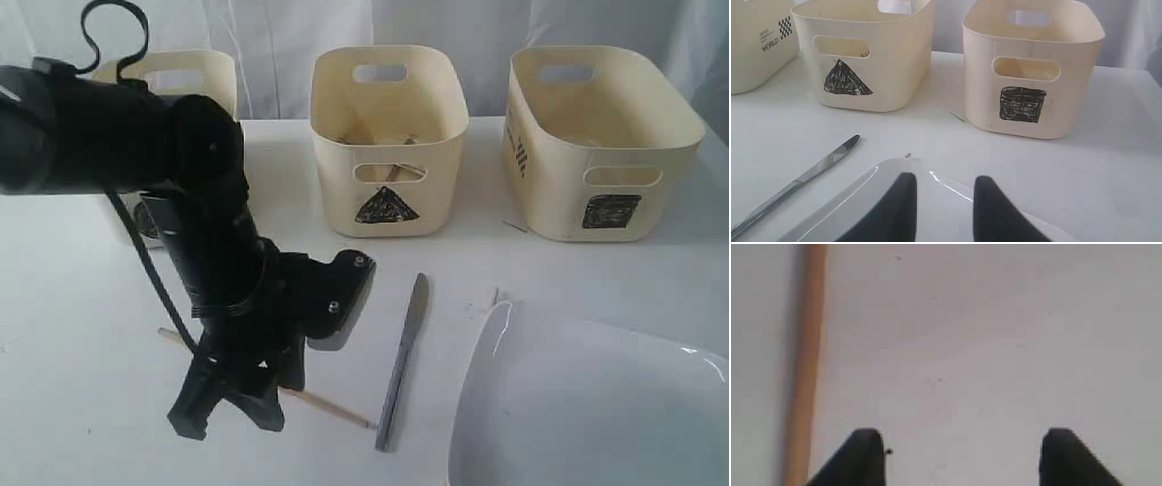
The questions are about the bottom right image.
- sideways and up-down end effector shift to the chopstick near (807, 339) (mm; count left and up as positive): 44, 4
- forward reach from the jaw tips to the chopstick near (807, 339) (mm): 58
